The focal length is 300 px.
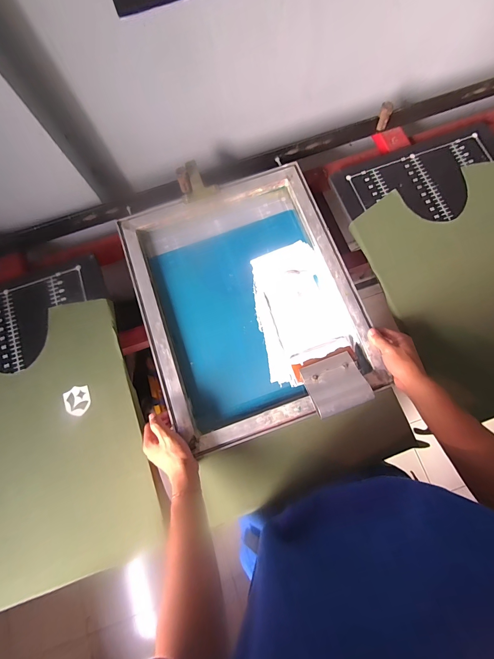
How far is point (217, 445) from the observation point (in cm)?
54.3

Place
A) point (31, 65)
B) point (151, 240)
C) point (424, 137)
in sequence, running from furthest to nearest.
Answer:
point (424, 137) → point (151, 240) → point (31, 65)

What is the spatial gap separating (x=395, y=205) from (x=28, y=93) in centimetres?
69.6

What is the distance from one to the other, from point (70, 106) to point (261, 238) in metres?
0.416

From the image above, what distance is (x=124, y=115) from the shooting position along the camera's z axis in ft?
1.983

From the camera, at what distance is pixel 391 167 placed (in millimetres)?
679

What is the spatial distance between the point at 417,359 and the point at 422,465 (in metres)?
0.271

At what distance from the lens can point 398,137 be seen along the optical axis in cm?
70.8

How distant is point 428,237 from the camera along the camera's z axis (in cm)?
63.7

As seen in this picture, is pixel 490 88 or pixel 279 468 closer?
pixel 279 468

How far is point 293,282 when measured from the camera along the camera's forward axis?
2.059 ft

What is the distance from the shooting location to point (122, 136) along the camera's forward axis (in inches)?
24.93

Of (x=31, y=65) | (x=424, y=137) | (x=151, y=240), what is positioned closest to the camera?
(x=31, y=65)

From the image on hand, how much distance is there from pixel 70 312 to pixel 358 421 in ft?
1.980

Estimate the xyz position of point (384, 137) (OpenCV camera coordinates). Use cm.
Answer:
(32.5, -45.2, 70.8)

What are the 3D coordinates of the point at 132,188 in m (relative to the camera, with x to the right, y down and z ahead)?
(-0.284, -0.349, 0.750)

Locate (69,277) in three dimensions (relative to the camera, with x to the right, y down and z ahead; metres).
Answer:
(-0.385, -0.111, 0.660)

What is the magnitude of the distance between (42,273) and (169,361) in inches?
17.00

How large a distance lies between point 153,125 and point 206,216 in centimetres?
21.8

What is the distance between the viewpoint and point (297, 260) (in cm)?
63.6

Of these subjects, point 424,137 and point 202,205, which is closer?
point 202,205

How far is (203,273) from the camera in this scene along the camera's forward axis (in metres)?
0.648

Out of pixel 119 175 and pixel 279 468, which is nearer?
pixel 279 468
